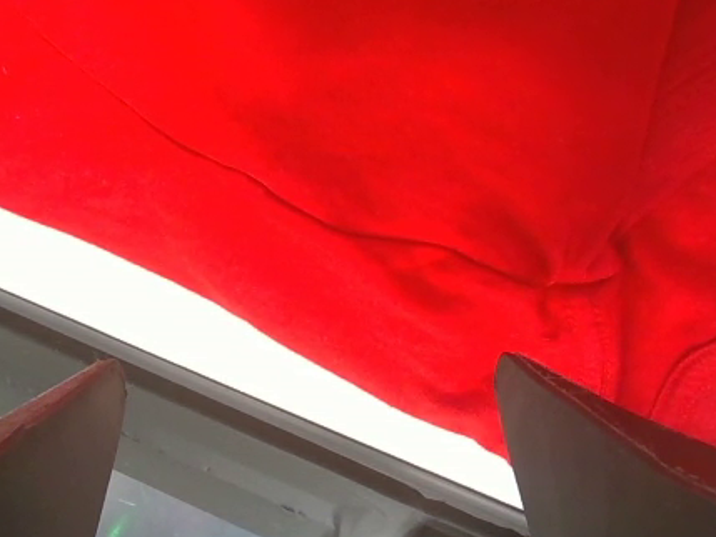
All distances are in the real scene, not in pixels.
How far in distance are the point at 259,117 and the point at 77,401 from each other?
0.296ft

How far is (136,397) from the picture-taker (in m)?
0.340

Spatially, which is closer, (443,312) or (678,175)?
(678,175)

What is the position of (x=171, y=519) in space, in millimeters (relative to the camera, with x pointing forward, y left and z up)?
(470, 139, -187)

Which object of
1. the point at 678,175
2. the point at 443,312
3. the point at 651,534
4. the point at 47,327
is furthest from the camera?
the point at 47,327

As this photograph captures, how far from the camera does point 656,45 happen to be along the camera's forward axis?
0.436 ft

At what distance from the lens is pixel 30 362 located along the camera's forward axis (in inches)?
13.91

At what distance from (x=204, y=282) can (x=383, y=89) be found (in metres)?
0.107

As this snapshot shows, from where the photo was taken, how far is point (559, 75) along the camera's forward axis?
5.61 inches

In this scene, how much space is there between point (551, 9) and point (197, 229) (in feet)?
0.415

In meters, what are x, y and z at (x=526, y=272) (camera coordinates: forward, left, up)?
(0.181, -0.046, -0.001)

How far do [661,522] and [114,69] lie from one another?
0.168 m

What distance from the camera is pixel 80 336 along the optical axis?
12.55 inches

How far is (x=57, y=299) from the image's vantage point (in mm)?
301

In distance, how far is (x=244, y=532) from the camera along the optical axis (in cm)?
43.3

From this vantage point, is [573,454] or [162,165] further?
[162,165]

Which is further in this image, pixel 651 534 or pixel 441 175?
pixel 441 175

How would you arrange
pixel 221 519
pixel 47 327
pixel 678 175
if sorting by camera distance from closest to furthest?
1. pixel 678 175
2. pixel 47 327
3. pixel 221 519

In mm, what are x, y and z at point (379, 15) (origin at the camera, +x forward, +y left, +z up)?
(146, -5, 56)

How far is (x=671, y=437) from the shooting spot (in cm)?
10.0

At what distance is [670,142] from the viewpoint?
14.5 cm

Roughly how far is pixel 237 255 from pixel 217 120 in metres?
0.051

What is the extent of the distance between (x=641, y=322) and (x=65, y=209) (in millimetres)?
189
